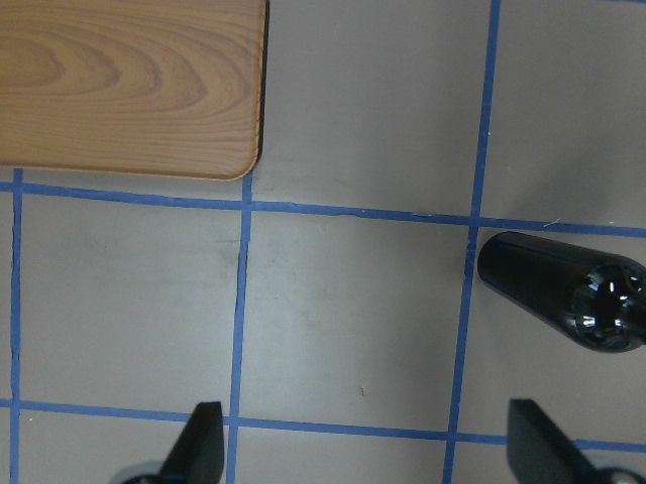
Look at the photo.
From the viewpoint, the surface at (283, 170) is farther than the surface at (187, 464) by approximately 38 cm.
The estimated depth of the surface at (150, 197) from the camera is 49 cm.
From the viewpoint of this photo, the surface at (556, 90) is 48 cm away.
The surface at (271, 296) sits 50 cm from the camera.
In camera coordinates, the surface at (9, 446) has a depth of 52 cm.
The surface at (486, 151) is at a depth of 49 cm.
